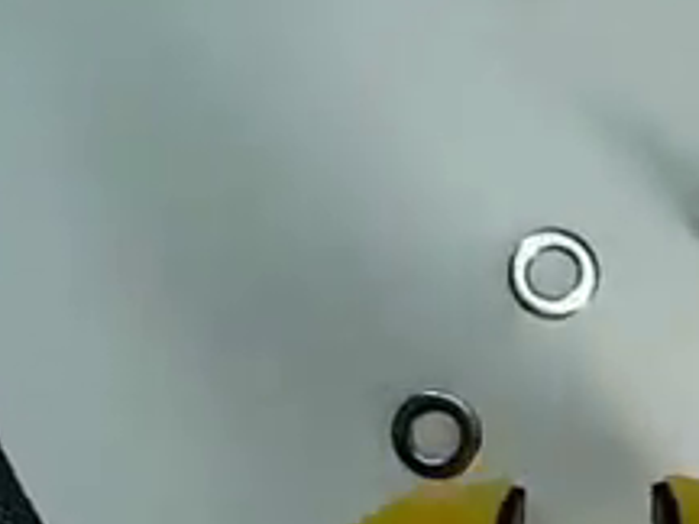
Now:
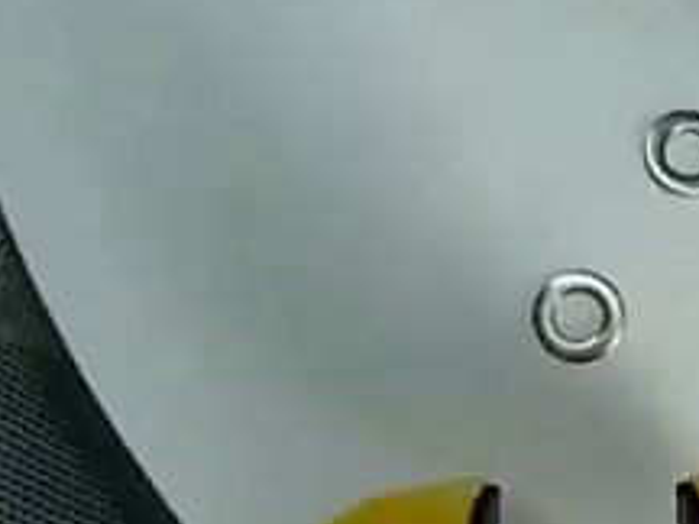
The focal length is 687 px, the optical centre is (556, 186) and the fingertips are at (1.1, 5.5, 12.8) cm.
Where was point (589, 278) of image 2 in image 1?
[447, 395]
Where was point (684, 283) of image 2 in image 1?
[546, 397]
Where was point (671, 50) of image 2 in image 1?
[544, 162]
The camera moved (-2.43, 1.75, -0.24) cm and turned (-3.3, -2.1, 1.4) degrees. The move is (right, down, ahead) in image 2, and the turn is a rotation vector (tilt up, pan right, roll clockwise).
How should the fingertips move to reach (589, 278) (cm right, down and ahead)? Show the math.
In image 1: (447, 395)
Lens distortion: small
With the camera's turn undone = (447, 395) rotated by (3.3, 2.1, -1.4) degrees = (479, 354)
Shift in x = 479 - 589 = -110 px
Pixels from centre = 479 - 556 = -77 px
Depth = (focal length * move right - pixels from centre * move ahead) / shift = (687 * (-2.43) - (-77) * (-0.24)) / (-110) = (-1669.41 - 18.48) / (-110) = -1687.89 / (-110) = 15.3 cm
Right of the camera = (x - centre x) * depth / focal length = (589 - 556) * 15.3 / 687 = 0.7 cm
Down from the camera = (y - centre y) * depth / focal length = (278 - 186) * 15.3 / 687 = 2.0 cm
Offset = (right, down, depth) - fingertips = (0.7, 2.0, 15.3) - (1.1, 5.5, 12.8) = (-0.4, -3.5, 2.5) cm
Between the fingers? no
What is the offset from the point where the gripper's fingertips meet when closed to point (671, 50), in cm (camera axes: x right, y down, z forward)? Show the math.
In image 1: (544, 162)
Lens distortion: small
With the camera's turn undone = (544, 162) rotated by (3.3, 2.1, -1.4) degrees = (568, 122)
Shift in x = 568 - 671 = -103 px
Pixels from centre = 568 - 556 = 12 px
Depth = (focal length * move right - pixels from centre * move ahead) / shift = (687 * (-2.43) - 12 * (-0.24)) / (-103) = (-1669.41 - (-2.88)) / (-103) = -1666.53 / (-103) = 16.2 cm
Right of the camera = (x - centre x) * depth / focal length = (671 - 556) * 16.2 / 687 = 2.7 cm
Down from the camera = (y - centre y) * depth / focal length = (50 - 186) * 16.2 / 687 = -3.2 cm
Offset = (right, down, depth) - fingertips = (2.7, -3.2, 16.2) - (1.1, 5.5, 12.8) = (1.6, -8.7, 3.4) cm
Between the fingers? no
